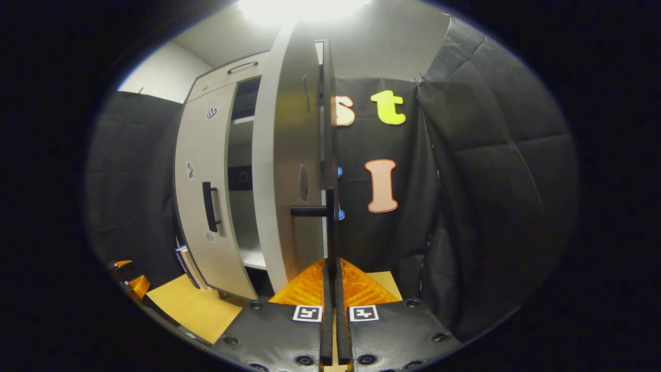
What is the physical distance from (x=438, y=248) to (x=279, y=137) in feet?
3.436

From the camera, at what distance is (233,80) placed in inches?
12.41

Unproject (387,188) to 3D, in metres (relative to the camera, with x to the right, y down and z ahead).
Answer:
(0.305, -0.005, 0.868)

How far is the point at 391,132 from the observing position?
849mm

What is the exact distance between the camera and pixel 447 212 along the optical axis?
731mm

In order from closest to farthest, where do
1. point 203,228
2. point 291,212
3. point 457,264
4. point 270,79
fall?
point 270,79 → point 291,212 → point 203,228 → point 457,264

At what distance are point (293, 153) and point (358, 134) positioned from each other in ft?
2.646

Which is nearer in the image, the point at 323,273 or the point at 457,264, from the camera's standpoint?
the point at 323,273

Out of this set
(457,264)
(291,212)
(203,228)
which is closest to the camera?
(291,212)

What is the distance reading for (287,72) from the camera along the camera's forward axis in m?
0.097

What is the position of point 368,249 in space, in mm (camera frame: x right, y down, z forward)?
(217, 403, 902)

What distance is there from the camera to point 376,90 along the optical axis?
2.784ft

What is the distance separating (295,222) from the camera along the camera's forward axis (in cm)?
13.2

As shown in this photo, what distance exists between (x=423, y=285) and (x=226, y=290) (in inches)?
43.64

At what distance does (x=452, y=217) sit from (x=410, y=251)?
372mm

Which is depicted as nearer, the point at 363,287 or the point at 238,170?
the point at 363,287

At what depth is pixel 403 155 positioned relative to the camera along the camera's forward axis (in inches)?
33.62

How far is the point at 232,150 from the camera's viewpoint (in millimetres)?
613

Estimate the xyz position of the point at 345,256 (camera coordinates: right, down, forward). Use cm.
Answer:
(8.3, 44.9, 90.5)

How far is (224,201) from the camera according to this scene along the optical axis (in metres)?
0.362

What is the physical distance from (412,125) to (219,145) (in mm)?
978

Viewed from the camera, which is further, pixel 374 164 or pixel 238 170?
pixel 374 164

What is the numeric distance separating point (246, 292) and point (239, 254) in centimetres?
20.4
